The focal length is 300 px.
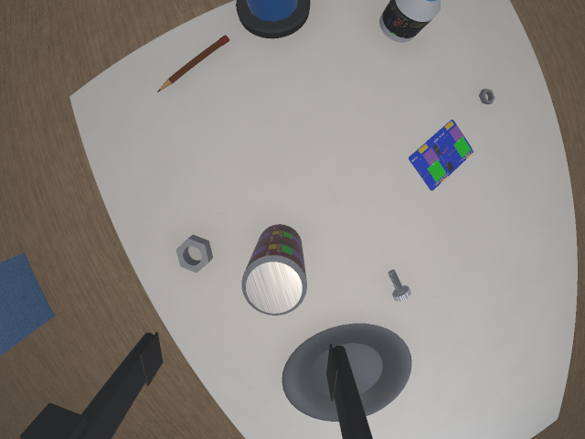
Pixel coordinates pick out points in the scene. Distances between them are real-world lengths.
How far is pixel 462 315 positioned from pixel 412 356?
3.86 inches

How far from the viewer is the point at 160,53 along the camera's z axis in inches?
12.64

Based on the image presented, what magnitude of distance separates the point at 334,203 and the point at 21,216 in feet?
5.478

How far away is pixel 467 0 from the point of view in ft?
0.996

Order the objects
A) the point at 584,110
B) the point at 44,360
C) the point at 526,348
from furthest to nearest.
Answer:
1. the point at 44,360
2. the point at 584,110
3. the point at 526,348

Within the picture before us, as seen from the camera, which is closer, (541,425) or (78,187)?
(541,425)

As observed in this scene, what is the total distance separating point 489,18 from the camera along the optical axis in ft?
1.009

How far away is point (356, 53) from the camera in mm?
324

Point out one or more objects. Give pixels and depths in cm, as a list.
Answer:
- bottle [407, 17]: 25.7 cm
- pencil [195, 61]: 31.6 cm
- can [276, 272]: 23.1 cm
- nut [186, 257]: 35.7 cm
- plate [368, 363]: 39.4 cm
- card [441, 155]: 34.5 cm

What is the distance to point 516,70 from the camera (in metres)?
0.321

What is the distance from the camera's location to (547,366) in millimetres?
417

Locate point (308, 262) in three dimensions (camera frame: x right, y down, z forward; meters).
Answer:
(0.020, 0.054, 0.370)

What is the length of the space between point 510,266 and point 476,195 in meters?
0.136

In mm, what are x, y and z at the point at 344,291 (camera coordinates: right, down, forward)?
(67, 93, 377)

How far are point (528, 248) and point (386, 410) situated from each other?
35.1cm

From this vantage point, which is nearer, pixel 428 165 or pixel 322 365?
pixel 428 165

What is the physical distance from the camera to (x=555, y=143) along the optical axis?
0.339m

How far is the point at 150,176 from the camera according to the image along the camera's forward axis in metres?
0.350
